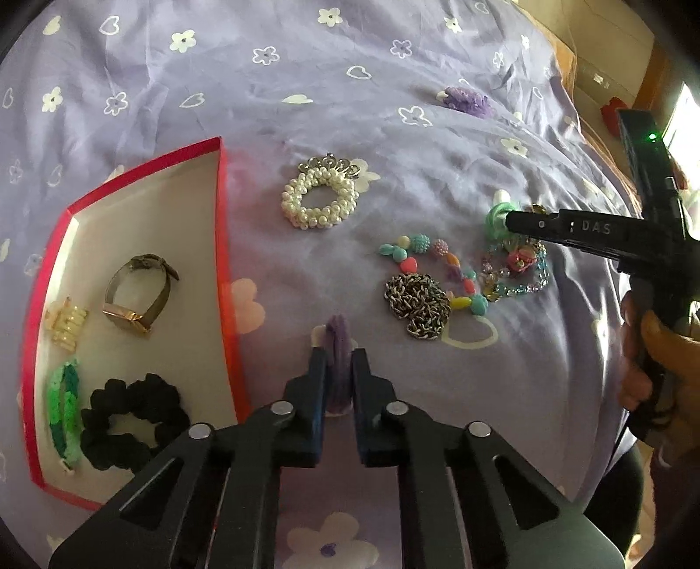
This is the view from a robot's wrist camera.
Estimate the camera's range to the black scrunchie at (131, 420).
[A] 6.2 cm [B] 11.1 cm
B

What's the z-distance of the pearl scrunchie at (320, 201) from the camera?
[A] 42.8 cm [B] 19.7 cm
B

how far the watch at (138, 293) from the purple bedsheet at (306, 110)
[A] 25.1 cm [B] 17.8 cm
A

